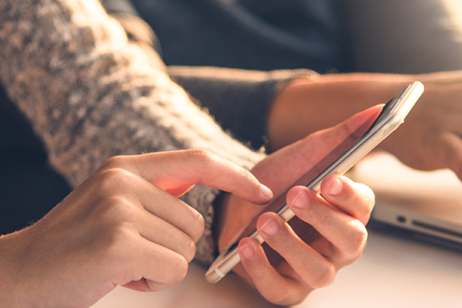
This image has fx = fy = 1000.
Prompt: What does the smartphone at pixel (x=326, y=167) measure lengthwise? Tell me briefly.
Response: Judging from the image, the smartphone at pixel (x=326, y=167) is about 14.0 centimeters long.

Prompt: What's the camera depth reading for the smartphone at pixel (x=326, y=167)? Tell me briefly.
Response: From the lens, the smartphone at pixel (x=326, y=167) is about 49.3 centimeters away.

